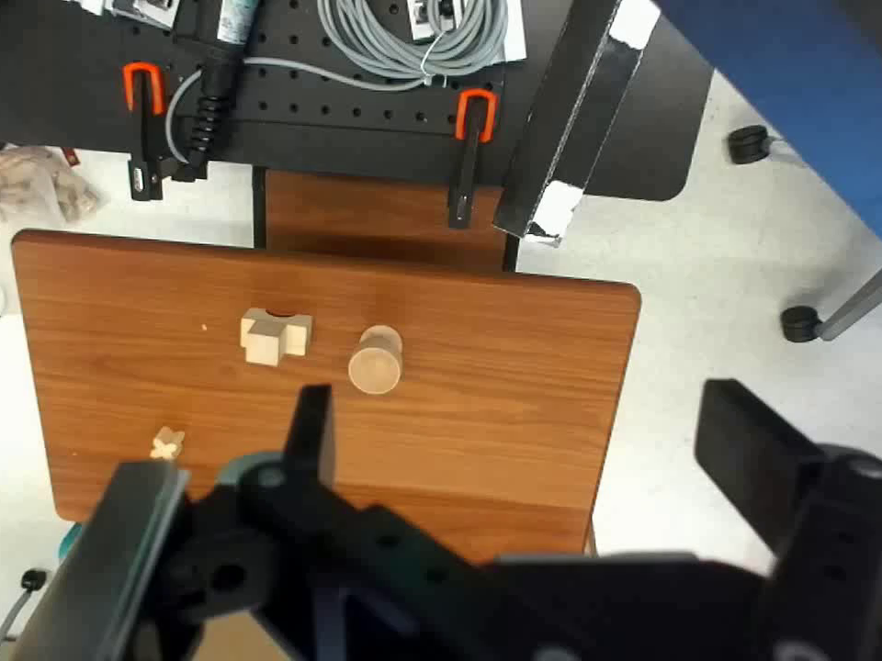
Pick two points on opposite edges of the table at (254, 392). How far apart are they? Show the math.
Real span: about 59.2 cm
Opposite edges: (32, 371), (612, 427)
Apparent span = sqrt((612 - 32)^2 + (427 - 371)^2) = 583 px
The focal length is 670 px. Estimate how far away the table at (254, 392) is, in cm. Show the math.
Distance from the camera = focal length * real span / apparent span = 670 * 59.2 / 583 = 68.0 cm
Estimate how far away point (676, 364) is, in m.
1.448
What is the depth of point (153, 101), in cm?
53.7
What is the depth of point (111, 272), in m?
0.646
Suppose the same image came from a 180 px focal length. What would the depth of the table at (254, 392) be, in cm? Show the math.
Distance from the camera = focal length * real span / apparent span = 180 * 59.2 / 583 = 18.3 cm
